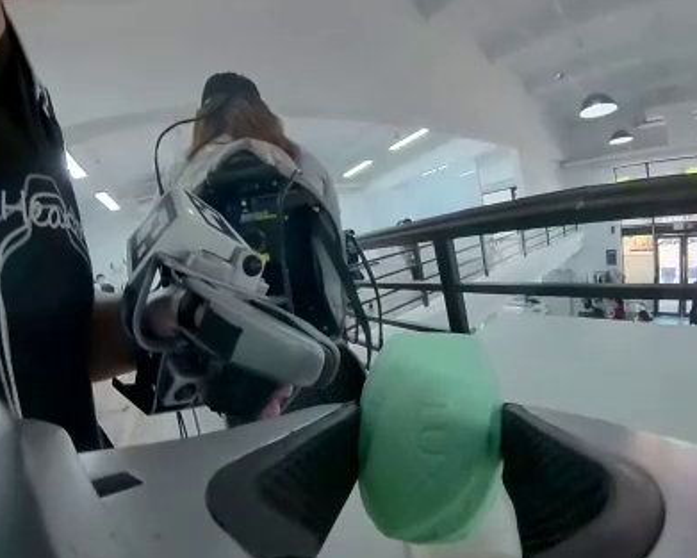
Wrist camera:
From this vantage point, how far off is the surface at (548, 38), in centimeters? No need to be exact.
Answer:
The depth is 246 cm.
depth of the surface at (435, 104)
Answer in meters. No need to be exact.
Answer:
About 3.10 m from the camera.
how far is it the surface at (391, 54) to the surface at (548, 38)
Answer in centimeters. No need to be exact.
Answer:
Around 262 cm.
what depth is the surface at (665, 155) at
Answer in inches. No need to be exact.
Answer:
It's roughly 119 in from the lens.
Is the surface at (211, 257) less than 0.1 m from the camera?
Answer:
No
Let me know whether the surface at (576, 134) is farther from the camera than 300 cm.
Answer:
Yes
